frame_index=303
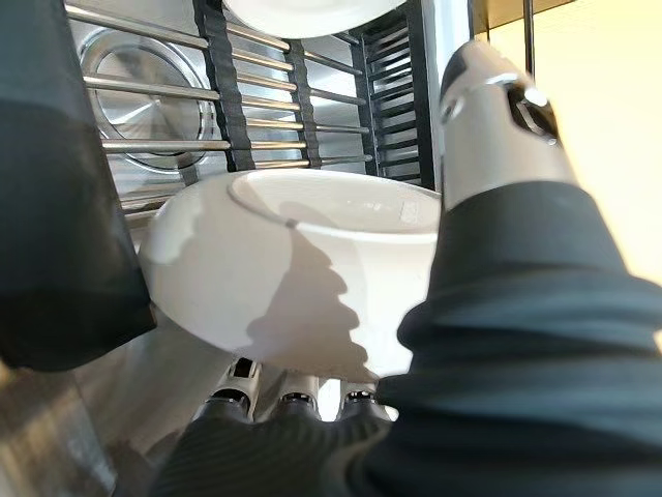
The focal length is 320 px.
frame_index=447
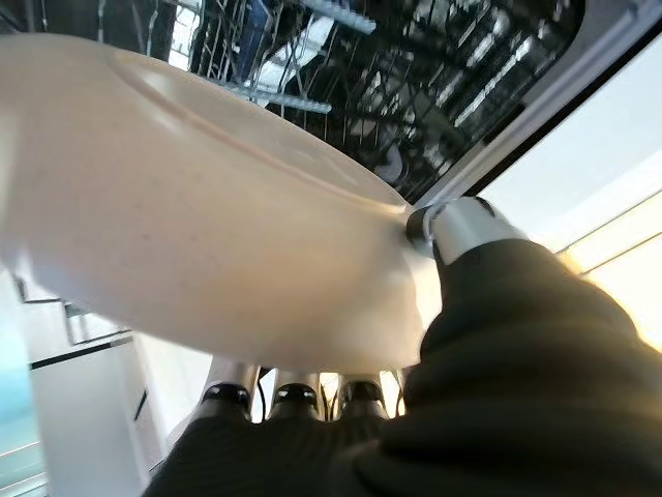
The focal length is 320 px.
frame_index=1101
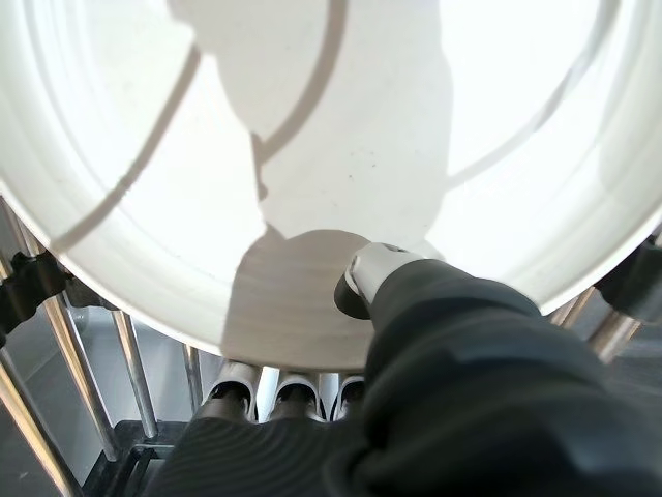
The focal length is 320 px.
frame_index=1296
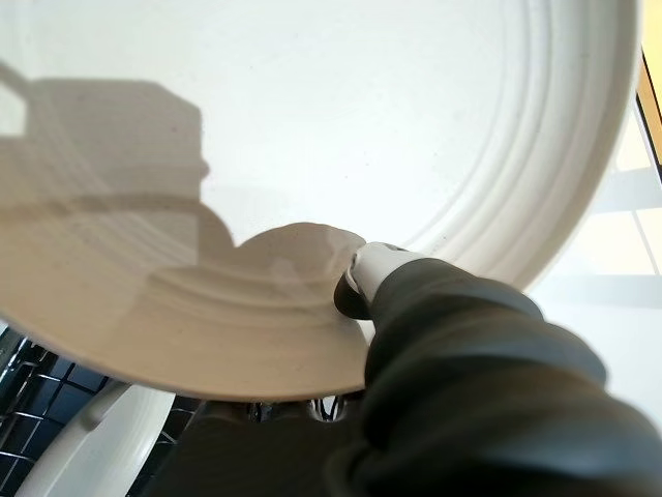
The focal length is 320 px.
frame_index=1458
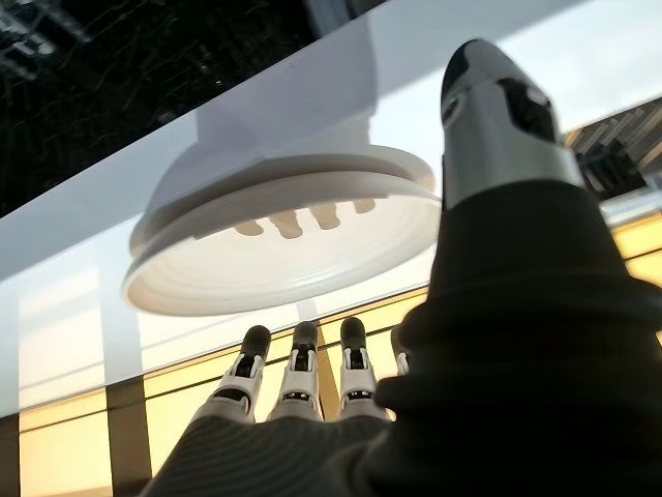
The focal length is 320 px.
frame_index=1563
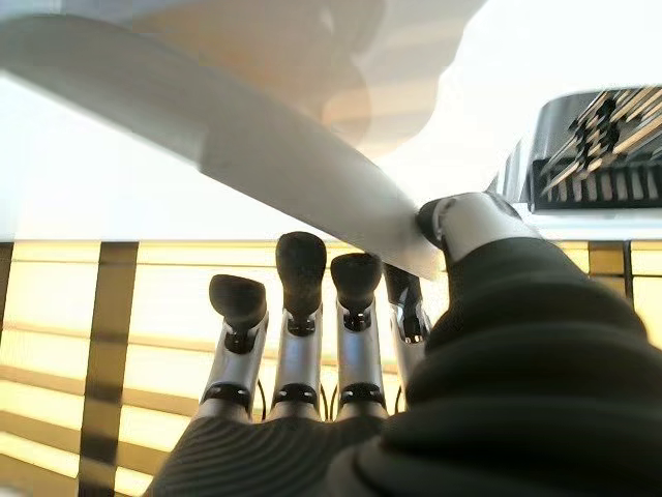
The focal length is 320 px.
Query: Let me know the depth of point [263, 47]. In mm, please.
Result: Approximately 155 millimeters.
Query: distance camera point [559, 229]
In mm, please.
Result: Approximately 519 millimeters.
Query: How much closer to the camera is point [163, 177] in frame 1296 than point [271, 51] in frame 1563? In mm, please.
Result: 44 millimeters.
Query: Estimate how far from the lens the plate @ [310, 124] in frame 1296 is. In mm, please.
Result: Approximately 125 millimeters.
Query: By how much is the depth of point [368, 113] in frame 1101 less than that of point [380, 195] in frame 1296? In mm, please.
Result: 20 millimeters.
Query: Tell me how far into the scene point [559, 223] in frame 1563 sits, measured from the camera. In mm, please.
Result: Approximately 496 millimeters.
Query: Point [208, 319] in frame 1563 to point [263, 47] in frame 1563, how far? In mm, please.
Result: Approximately 710 millimeters.
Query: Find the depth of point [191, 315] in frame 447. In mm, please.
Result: Approximately 80 millimeters.
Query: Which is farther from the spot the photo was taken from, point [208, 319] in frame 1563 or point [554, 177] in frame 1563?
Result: Point [208, 319] in frame 1563.
